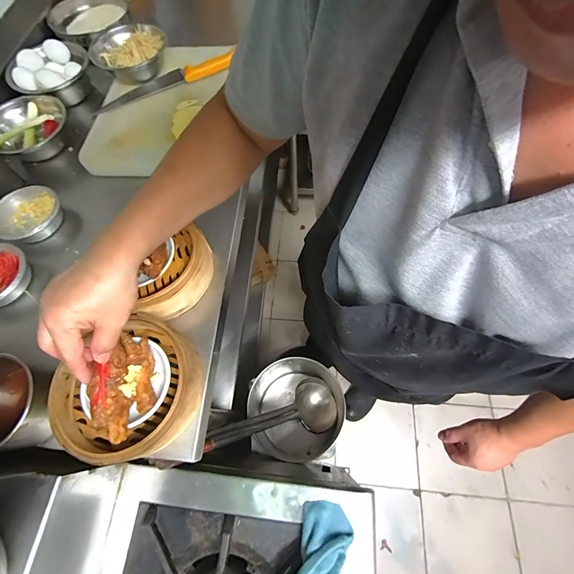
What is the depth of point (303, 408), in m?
0.676
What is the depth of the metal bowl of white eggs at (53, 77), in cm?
69.1
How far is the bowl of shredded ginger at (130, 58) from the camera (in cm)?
69.3
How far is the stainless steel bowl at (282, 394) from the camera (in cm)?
83.7
